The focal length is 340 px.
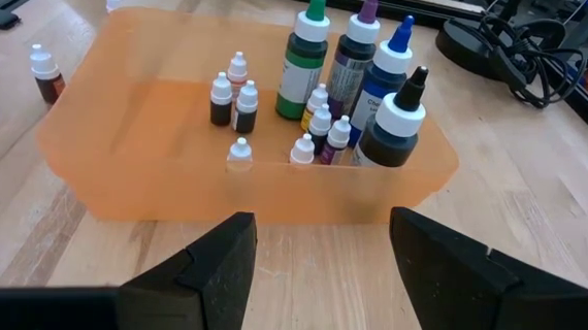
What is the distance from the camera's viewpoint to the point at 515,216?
29.1 cm

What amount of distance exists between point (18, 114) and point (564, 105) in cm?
63.3

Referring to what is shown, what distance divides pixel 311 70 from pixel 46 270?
23.5 centimetres

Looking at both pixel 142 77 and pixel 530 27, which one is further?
pixel 530 27

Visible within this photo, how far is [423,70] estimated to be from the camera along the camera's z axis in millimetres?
183

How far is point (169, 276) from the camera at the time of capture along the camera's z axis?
61 millimetres

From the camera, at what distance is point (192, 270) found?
63 millimetres

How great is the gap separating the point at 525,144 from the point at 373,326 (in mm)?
298

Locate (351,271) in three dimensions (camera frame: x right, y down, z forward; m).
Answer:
(0.038, 0.072, 0.224)

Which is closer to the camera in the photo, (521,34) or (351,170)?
(351,170)

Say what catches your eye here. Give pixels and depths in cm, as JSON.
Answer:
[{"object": "tray", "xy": [126, 139], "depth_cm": 26.7}]

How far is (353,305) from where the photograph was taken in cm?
20.8

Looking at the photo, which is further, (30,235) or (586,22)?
(586,22)

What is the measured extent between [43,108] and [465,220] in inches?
14.28

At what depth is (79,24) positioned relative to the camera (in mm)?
376

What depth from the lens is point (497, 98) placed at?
0.441 metres

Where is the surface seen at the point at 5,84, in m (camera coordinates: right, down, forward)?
(-0.251, -0.070, 0.286)

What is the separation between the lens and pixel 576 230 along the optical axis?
0.959ft
